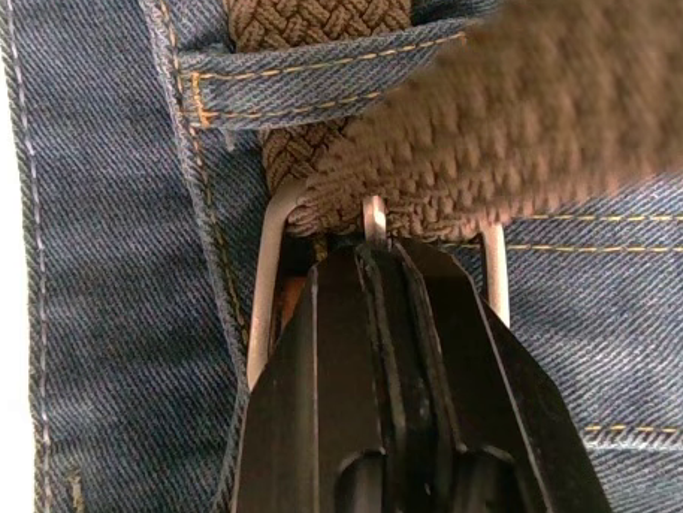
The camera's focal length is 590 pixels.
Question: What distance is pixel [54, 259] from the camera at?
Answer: 10.0 centimetres

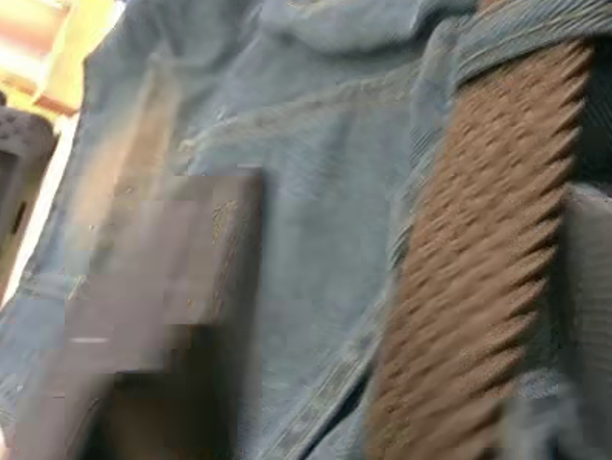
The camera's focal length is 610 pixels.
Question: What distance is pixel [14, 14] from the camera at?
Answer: 57.4 centimetres

